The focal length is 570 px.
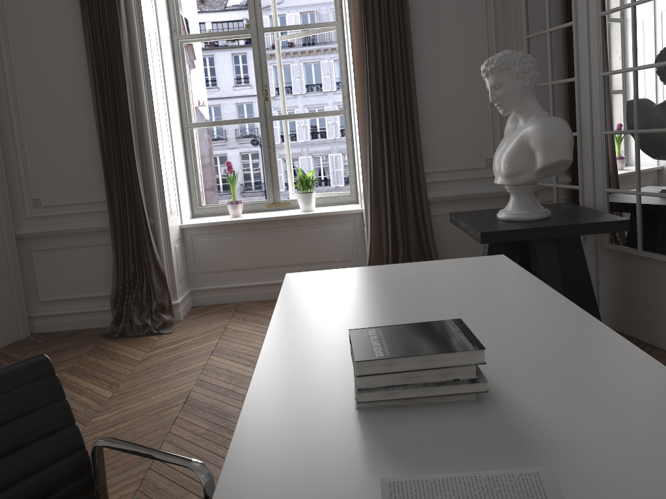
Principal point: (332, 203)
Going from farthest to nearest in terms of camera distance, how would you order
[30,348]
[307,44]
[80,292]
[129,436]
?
[307,44] → [80,292] → [30,348] → [129,436]

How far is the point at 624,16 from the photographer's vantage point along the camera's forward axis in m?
3.08

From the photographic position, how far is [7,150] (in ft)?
14.0

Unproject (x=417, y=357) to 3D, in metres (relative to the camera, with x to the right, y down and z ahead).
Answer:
(0.17, 0.30, 1.13)

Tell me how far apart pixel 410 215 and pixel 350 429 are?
3.18 meters

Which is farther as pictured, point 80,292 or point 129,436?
point 80,292

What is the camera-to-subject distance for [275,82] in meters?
7.69

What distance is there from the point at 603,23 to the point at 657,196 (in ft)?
3.34

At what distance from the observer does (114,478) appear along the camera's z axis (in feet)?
7.61

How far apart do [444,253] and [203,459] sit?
2.49 m

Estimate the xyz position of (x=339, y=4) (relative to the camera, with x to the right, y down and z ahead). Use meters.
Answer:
(0.05, -1.65, 4.78)

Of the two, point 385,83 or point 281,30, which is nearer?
point 385,83

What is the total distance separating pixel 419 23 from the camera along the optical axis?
4162 mm

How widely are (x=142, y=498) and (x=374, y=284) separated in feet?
3.94

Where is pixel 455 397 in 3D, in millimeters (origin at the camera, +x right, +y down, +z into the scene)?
(244, 388, 1143)

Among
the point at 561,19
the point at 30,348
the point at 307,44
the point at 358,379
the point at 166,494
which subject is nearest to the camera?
the point at 358,379

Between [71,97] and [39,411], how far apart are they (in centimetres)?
362

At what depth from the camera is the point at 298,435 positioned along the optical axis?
3.49 feet

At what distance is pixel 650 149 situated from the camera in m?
3.02

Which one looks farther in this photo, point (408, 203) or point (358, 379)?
point (408, 203)

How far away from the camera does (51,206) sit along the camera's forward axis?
14.1ft

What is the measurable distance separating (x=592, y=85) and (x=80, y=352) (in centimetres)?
367

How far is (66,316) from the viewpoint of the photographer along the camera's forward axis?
438 cm
